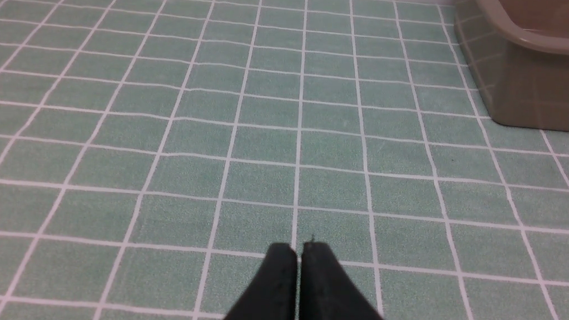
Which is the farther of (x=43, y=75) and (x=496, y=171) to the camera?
(x=43, y=75)

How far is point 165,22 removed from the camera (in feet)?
1.588

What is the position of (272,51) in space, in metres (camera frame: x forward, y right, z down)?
(0.461, -0.011, -0.100)

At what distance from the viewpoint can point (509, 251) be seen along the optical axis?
0.308m

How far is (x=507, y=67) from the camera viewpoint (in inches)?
14.48

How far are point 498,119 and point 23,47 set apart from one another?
1.308 ft

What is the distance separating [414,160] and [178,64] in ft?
0.699

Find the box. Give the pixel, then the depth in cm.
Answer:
[555, 87], 36.6 cm

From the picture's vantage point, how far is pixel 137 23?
47.7cm

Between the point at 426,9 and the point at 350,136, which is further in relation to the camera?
the point at 426,9

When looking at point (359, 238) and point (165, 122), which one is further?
point (165, 122)

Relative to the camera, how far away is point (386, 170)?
1.161ft

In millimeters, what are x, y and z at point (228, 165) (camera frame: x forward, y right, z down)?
(344, -38, 4)

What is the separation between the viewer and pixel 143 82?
1.336ft

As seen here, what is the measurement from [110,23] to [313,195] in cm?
27.7

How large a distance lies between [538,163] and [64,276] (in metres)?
0.328

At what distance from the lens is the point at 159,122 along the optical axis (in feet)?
1.220

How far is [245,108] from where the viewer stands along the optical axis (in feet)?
1.292
